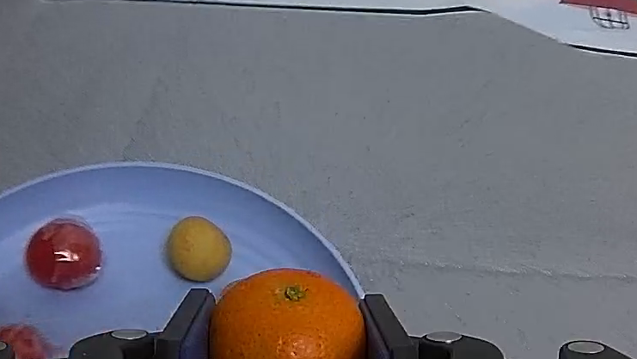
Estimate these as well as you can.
Q1. If the two objects were slid sideways until they lined up along the camera's line of sight, which would be blocked from view, the red fruit @ [62, 249] or the orange @ [286, 334]?
A1. the red fruit

Q2. Approaching the red fruit @ [62, 249] to sweep it apart from the orange @ [286, 334]: come at it from the left or right, in camera terms?
A2. right

Q3. Suppose the image were accidentally flipped horizontally. Would the red fruit @ [62, 249] then show up to the right or left of the yellow-green fruit @ [196, 249]?
A3. right

